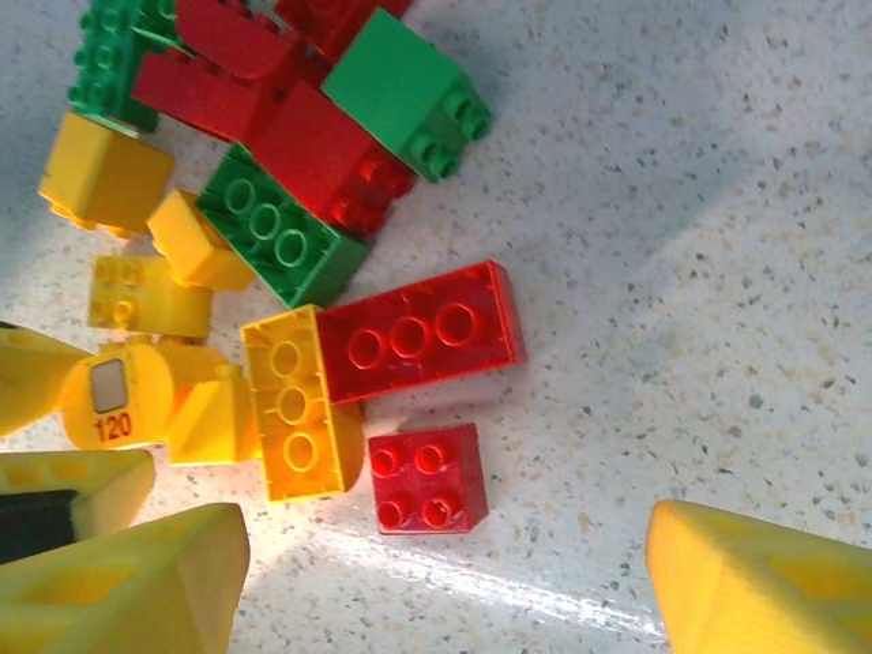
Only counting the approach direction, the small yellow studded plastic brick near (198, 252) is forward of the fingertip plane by 11.5 cm.
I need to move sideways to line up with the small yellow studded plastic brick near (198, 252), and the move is 8.8 cm left.
